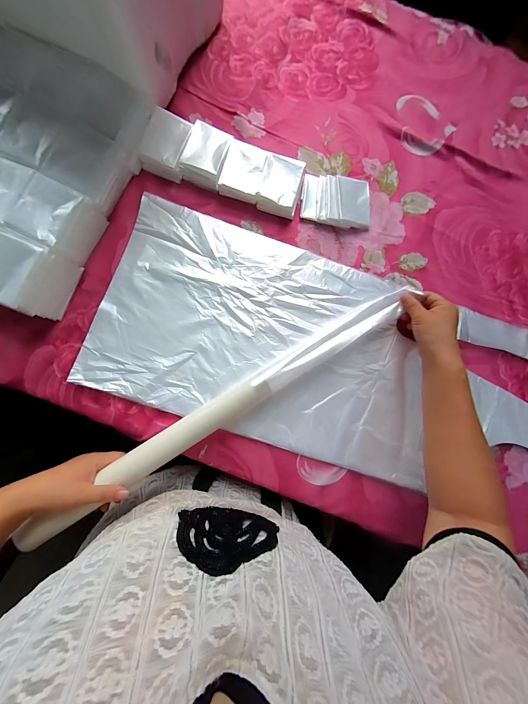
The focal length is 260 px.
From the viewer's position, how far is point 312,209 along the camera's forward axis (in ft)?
1.427

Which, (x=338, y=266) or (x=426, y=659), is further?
(x=338, y=266)

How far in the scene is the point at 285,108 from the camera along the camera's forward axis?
461 millimetres

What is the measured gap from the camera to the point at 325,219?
0.429m

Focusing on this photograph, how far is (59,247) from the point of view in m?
0.350

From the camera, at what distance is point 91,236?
0.385 meters

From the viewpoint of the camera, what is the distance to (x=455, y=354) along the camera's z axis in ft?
1.120

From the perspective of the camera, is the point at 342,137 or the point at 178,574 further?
the point at 342,137

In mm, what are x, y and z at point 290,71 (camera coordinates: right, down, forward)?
(48, -514, 470)

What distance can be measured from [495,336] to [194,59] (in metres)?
0.711

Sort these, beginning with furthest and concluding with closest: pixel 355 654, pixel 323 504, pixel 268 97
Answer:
1. pixel 268 97
2. pixel 323 504
3. pixel 355 654

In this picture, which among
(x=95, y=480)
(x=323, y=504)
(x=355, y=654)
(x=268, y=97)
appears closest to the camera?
(x=355, y=654)

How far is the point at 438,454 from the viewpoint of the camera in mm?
324

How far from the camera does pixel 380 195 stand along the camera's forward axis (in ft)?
1.495

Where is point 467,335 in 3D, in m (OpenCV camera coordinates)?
(0.337, -0.028, 0.425)

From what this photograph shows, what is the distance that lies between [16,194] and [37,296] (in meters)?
0.133

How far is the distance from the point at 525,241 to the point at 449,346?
1.015 ft

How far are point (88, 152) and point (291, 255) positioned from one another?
32.5 cm

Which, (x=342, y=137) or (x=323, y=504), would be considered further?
(x=342, y=137)

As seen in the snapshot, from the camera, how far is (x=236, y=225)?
0.427 meters

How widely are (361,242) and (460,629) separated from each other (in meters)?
0.473

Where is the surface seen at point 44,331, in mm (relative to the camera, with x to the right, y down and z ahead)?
(-321, -30, 375)

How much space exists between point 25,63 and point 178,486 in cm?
63.0
